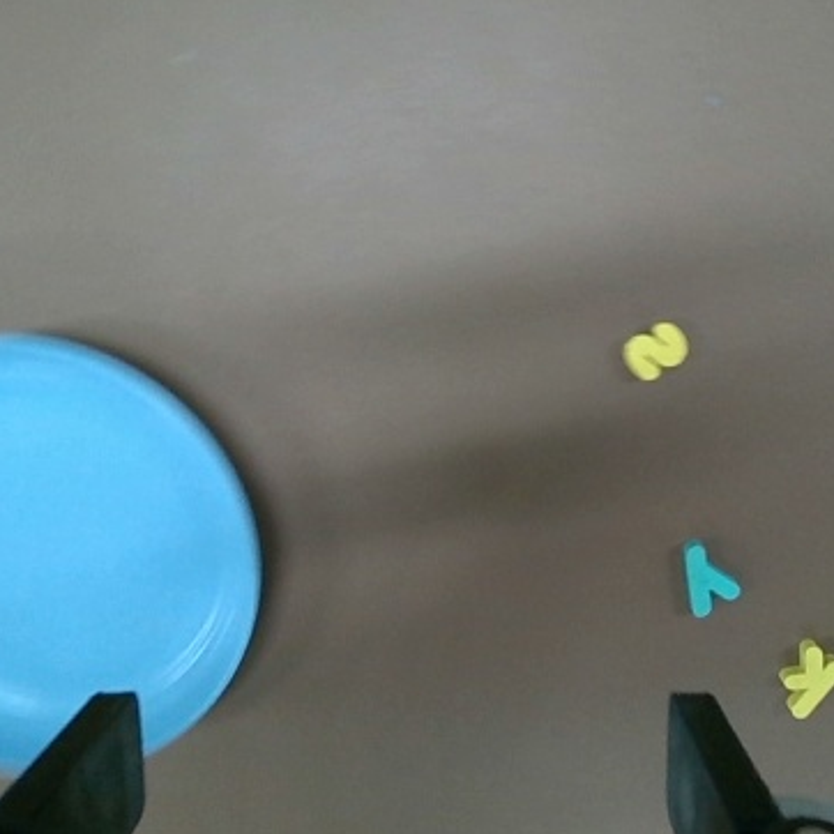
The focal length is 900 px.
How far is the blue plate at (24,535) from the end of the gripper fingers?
Around 292 millimetres, I'd say.

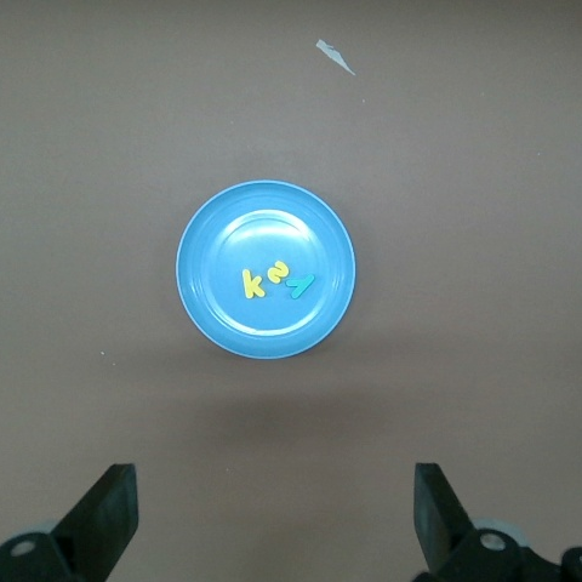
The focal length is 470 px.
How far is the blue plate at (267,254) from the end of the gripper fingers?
Around 388 millimetres, I'd say.

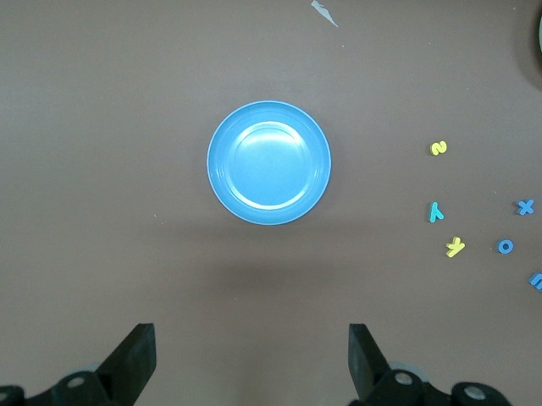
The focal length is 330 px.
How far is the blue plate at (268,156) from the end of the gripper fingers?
Around 400 millimetres, I'd say.

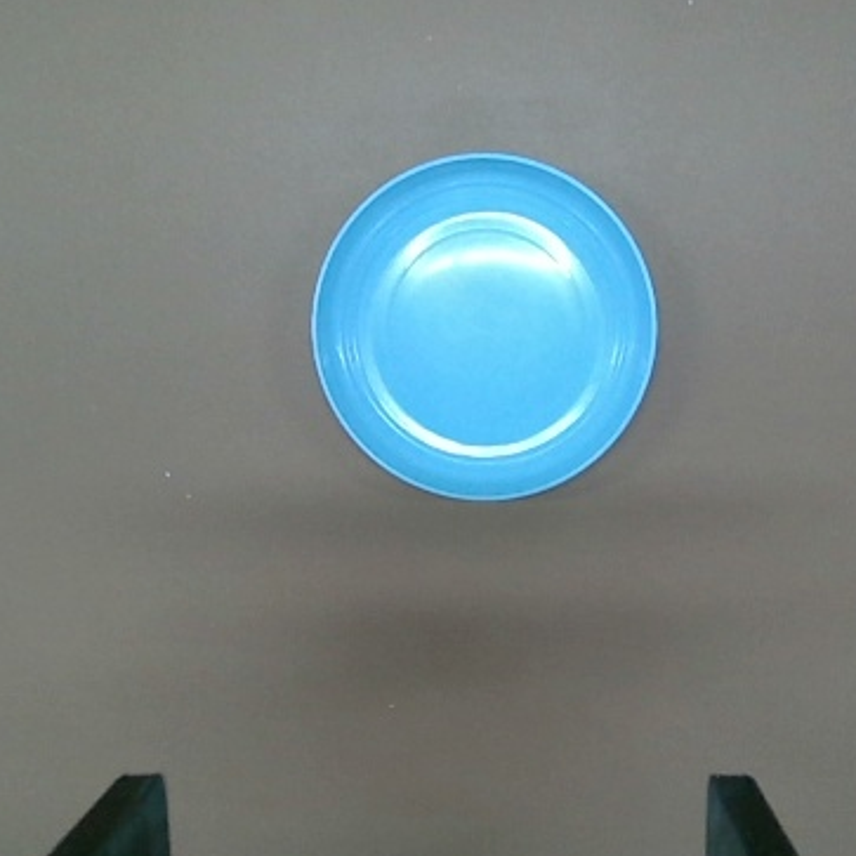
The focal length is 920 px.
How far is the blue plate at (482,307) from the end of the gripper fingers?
Around 401 millimetres, I'd say.

